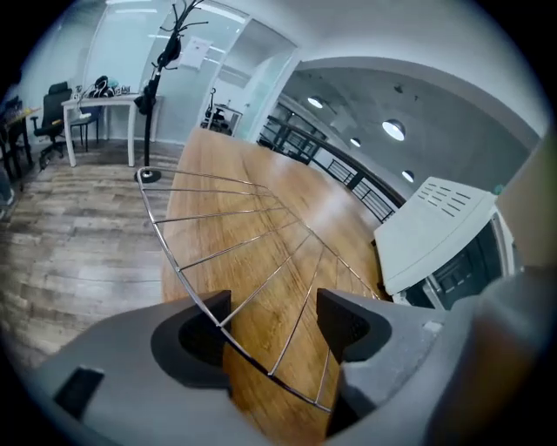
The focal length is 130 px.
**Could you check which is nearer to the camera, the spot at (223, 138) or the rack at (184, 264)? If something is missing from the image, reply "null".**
The rack at (184, 264)

